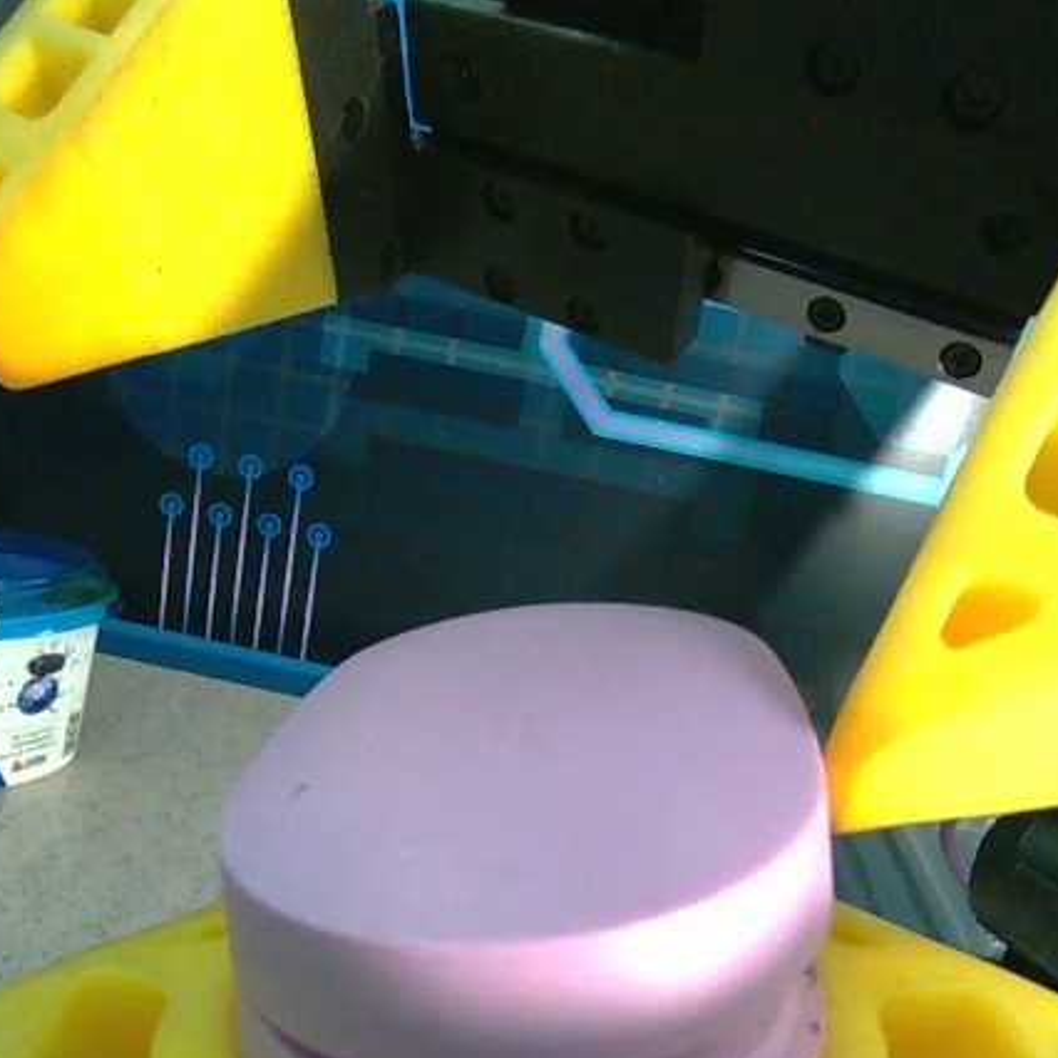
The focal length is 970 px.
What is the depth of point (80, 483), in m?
0.696
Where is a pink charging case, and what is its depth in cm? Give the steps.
Position in the image: (527, 872)
Edge pixels: (224, 896), (830, 896)
Apparent span = 830 - 224 = 606 px
Real span: about 4.0 cm
Distance = focal length * real span / apparent span = 970 * 4.0 / 606 = 6.4 cm
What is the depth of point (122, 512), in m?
0.700
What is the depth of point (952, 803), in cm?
7.5
